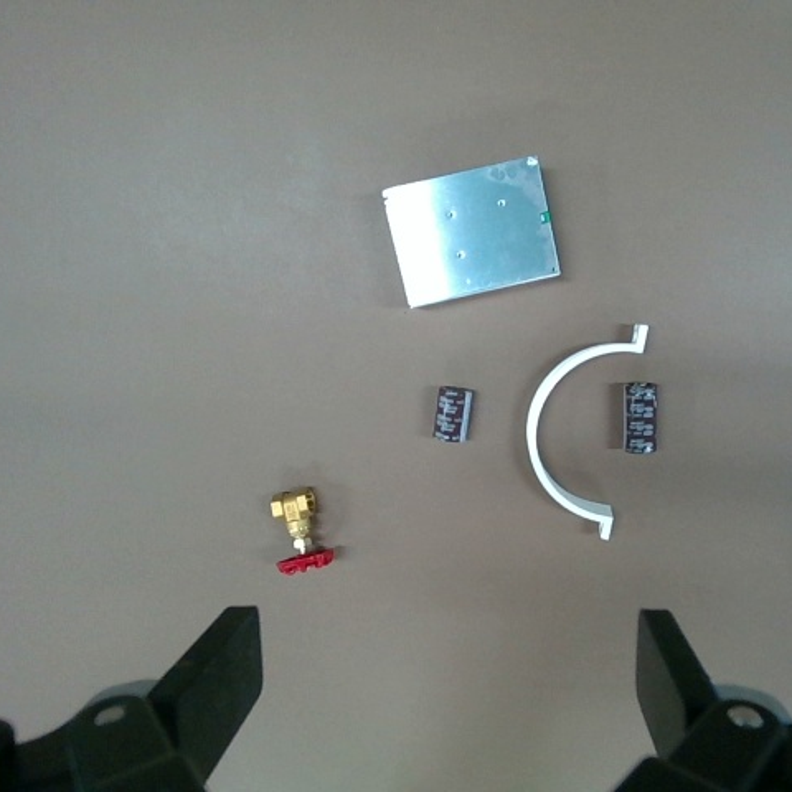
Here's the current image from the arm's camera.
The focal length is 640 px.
Prompt: How deep is the white curved bracket relative to the fingertips, in the gripper's pointing direction in centimetres?
Response: 42.2 cm

Prompt: By how much, and which way, is the white curved bracket off to the side of the gripper in centimetres?
Response: right 11.2 cm

Prompt: Suppose you drive the end effector forward by 70 cm. Would you still come up short of the metal plate seen at (471, 230)? Reply YES or NO.
Response: NO

